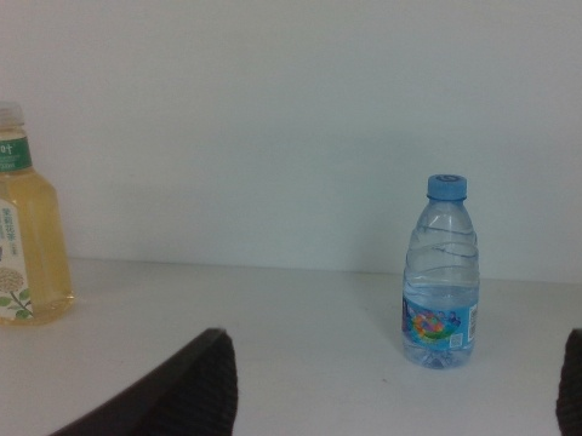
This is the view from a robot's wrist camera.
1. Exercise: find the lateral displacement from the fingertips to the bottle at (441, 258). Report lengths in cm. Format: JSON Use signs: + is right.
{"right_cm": 4.9}
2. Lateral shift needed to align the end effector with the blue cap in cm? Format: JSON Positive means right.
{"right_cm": 5.2}
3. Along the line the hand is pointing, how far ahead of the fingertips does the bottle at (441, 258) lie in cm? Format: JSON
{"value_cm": 31.6}
